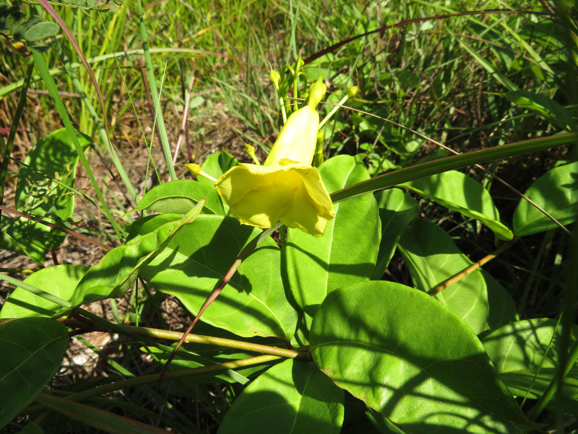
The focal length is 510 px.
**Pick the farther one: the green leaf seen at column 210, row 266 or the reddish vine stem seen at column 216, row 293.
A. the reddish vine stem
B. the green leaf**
B. the green leaf

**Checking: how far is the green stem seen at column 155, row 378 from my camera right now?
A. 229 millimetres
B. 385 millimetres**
A. 229 millimetres

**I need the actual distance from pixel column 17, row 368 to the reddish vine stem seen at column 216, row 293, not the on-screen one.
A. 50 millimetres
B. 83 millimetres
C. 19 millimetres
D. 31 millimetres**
B. 83 millimetres

